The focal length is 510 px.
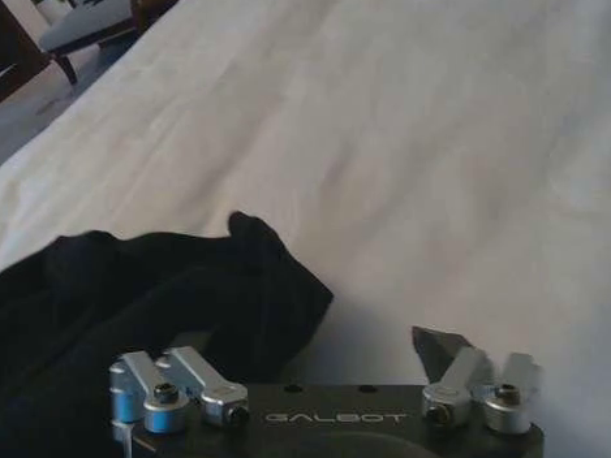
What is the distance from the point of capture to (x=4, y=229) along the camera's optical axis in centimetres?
50.3

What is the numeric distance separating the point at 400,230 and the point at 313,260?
52 mm

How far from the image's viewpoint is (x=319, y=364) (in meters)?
0.24

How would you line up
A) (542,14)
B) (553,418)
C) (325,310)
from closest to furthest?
(553,418), (325,310), (542,14)

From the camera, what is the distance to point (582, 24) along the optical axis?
1.115ft

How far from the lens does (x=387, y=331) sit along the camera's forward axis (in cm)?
24.2

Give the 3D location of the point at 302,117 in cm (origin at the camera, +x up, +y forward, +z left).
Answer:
(8.9, 40.9, 0.2)

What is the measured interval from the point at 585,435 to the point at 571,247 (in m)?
0.09

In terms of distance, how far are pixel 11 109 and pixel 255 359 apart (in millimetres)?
4502

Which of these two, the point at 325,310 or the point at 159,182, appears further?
the point at 159,182

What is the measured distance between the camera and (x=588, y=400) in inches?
7.32

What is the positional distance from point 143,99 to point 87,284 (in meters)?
0.38

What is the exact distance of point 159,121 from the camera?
52.8cm

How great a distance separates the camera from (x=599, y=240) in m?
0.23

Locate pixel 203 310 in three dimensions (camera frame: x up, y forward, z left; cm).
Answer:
(-3.5, 21.9, 4.4)

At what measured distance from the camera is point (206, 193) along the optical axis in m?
0.39

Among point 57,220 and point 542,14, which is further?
point 57,220

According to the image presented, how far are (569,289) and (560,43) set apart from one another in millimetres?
195

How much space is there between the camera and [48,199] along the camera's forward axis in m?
0.51

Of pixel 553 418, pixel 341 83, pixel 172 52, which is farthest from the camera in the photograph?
pixel 172 52

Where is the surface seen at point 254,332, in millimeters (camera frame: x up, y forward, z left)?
(-45, 219, 22)

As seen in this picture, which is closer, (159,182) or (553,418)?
(553,418)

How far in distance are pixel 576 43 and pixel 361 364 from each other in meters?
0.25
